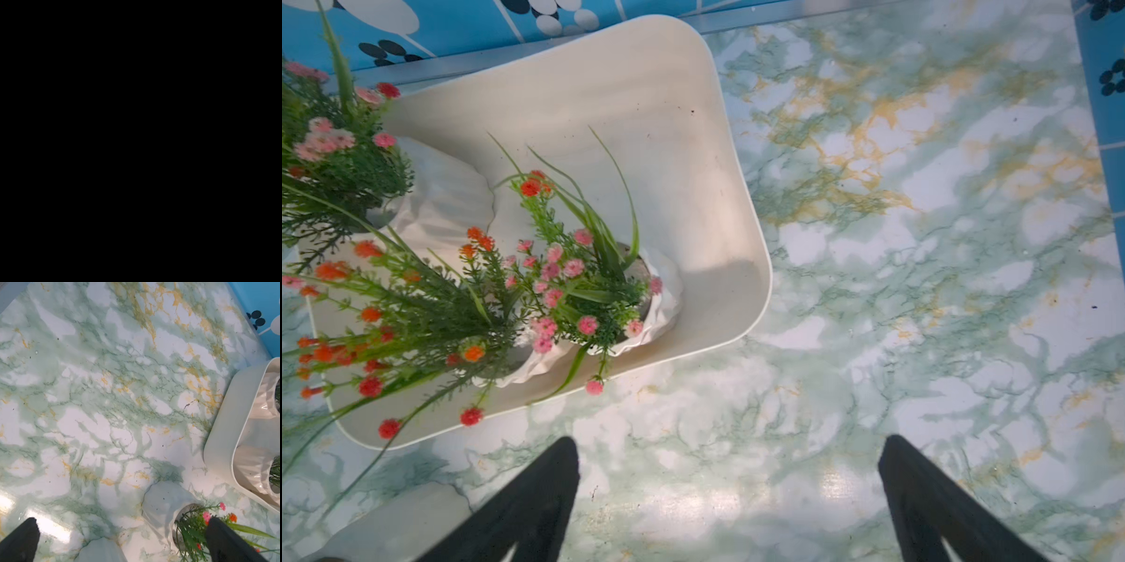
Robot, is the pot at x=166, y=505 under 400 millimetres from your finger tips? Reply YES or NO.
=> YES.
